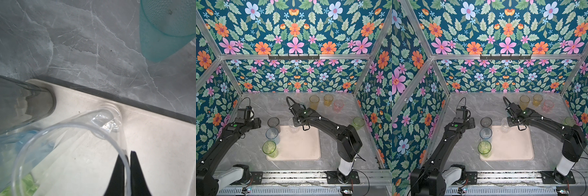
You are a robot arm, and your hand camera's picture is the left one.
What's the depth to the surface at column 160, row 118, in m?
0.19 meters
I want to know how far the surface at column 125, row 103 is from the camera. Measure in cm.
22 centimeters
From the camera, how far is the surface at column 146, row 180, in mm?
203 millimeters
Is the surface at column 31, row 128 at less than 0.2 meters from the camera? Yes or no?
No
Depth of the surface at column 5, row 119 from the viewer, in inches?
7 inches
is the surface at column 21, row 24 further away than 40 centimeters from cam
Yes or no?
No
